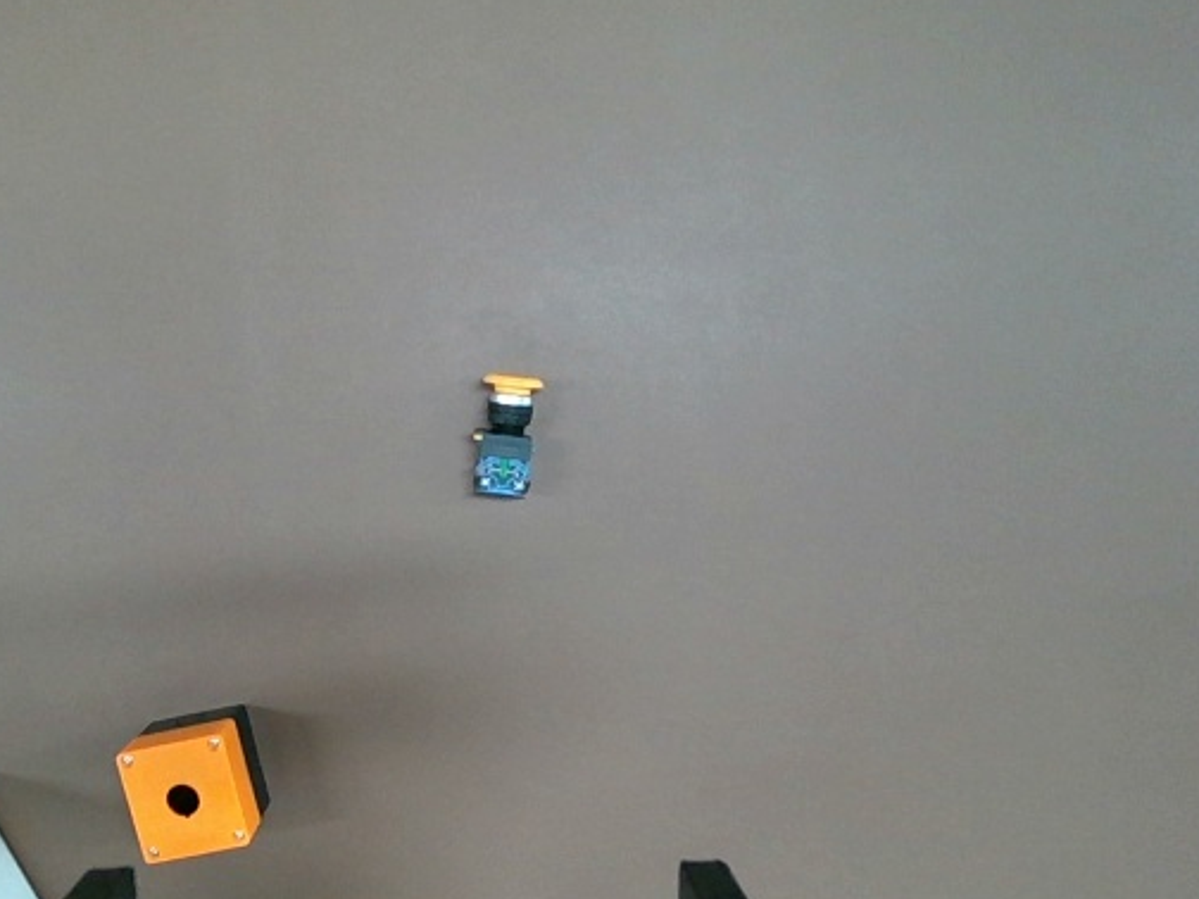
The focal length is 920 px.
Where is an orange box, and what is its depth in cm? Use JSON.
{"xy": [191, 774], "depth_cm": 58.8}
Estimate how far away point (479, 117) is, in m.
0.586
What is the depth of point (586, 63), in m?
0.579
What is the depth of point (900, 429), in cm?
61.1
